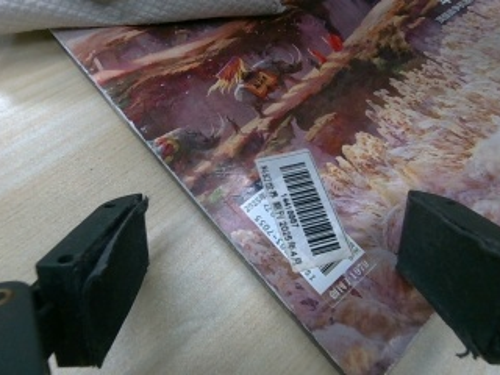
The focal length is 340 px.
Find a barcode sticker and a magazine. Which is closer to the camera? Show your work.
Barcode sticker: pixel (316, 247), depth ≈ 10.1 cm
Magazine: pixel (324, 107), depth ≈ 12.7 cm
Comparison: 10.1 < 12.7
Closer to the camera: barcode sticker
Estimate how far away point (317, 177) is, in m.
0.113
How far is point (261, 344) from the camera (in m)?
0.095
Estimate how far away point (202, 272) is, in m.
0.104
